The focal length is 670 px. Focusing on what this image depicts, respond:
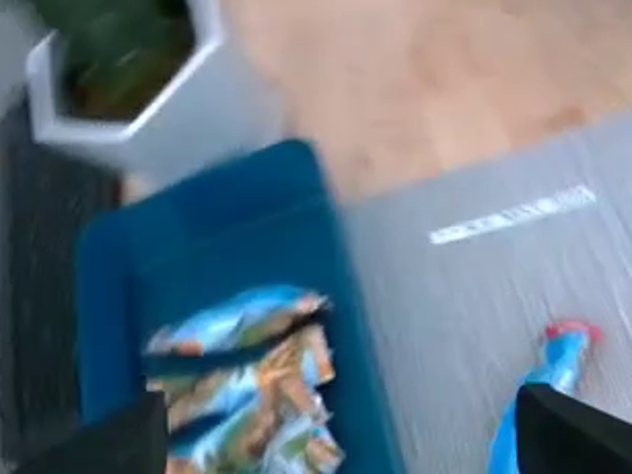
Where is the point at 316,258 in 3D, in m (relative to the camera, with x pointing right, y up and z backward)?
(-0.001, -0.016, -0.473)

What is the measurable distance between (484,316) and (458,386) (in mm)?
47

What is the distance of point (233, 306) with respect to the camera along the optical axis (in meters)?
0.44

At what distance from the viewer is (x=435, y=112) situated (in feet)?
1.63

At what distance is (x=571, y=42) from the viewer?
1.592 ft

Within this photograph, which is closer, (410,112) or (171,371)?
(171,371)

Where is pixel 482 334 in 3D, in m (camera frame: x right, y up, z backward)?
(0.103, -0.061, -0.416)

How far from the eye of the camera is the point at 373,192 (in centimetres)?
48.4

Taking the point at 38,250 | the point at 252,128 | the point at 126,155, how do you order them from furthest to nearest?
the point at 38,250, the point at 252,128, the point at 126,155

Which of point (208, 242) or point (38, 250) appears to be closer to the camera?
point (208, 242)

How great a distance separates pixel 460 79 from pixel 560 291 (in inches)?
7.01

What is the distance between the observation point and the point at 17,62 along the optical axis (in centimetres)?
205.6

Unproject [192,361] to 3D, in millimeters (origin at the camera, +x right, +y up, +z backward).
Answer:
(-85, -86, -449)

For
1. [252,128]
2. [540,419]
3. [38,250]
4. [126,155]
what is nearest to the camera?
[540,419]

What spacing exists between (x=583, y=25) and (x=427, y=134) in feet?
0.43

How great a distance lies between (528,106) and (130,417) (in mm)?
435

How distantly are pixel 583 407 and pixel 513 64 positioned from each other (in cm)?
43.4

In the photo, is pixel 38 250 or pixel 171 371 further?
pixel 38 250

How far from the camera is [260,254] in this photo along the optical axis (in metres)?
0.49

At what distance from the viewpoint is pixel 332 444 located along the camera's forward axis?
38.2 centimetres

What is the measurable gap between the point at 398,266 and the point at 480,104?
0.13m

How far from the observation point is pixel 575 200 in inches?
17.08

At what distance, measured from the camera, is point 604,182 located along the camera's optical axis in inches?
17.06
